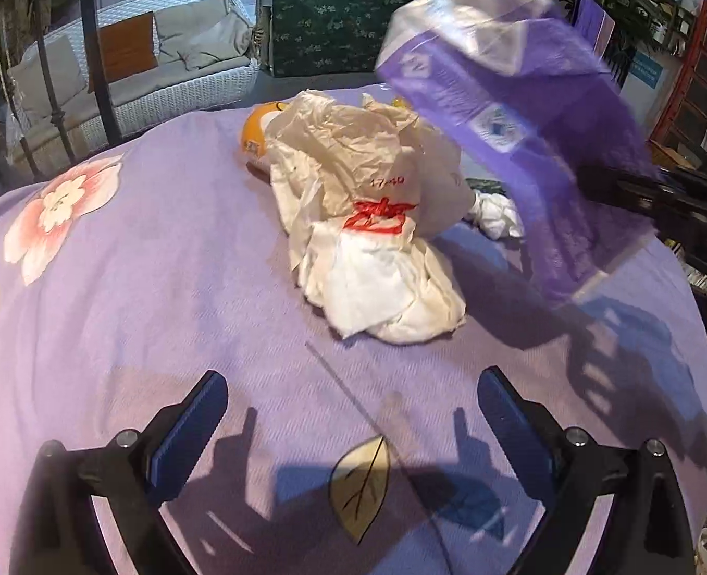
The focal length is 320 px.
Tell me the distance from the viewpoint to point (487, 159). ~121 millimetres
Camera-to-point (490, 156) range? ~121 millimetres
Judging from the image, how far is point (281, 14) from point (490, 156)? ~2183 millimetres
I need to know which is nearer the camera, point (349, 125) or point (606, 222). point (606, 222)
